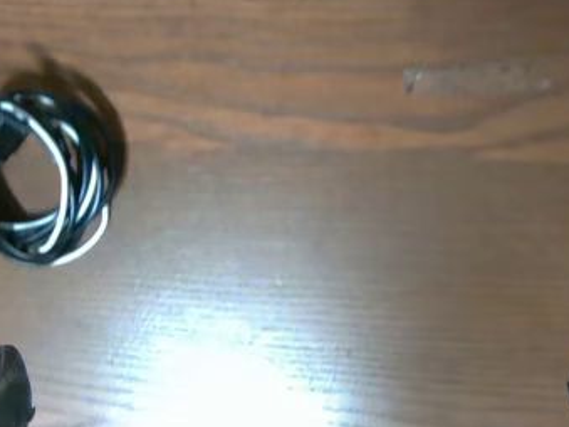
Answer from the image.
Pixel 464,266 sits 12.6 in from the camera.
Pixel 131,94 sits 13.2 in from the camera.
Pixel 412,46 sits 12.3 in from the camera.
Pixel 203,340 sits 13.6 in from the camera.
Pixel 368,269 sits 12.9 in from the camera.
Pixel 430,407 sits 13.1 in from the camera.
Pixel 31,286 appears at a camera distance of 14.0 in.
